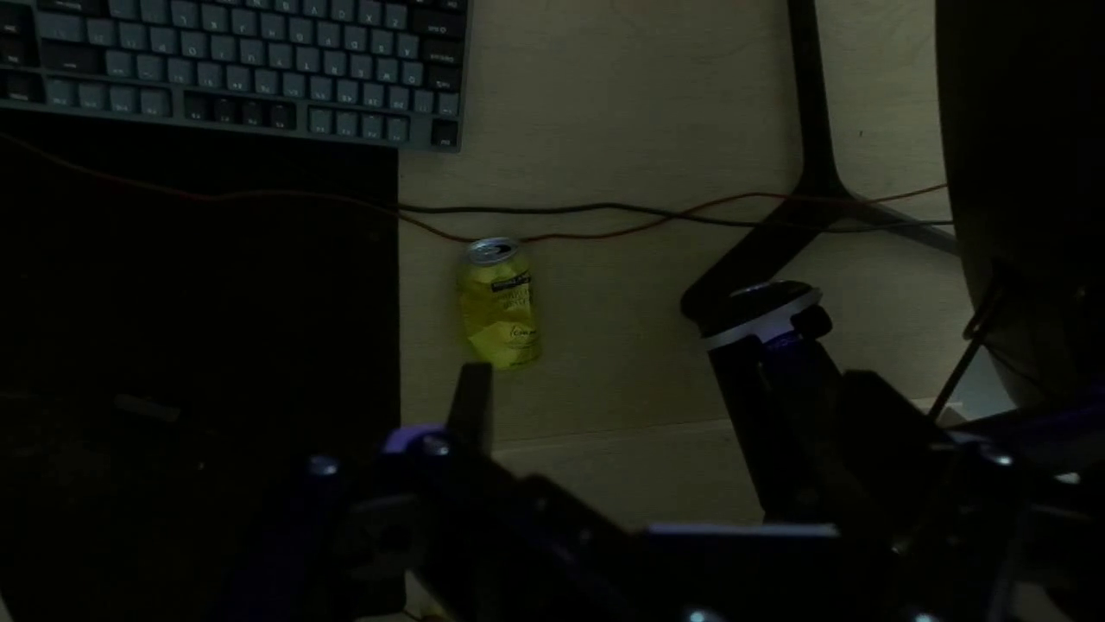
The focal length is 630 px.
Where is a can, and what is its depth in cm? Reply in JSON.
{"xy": [496, 279], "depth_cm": 56.2}
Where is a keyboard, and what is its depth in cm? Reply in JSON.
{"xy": [320, 70], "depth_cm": 49.1}
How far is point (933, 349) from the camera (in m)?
0.803
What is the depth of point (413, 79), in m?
0.502
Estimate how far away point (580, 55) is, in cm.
54.1
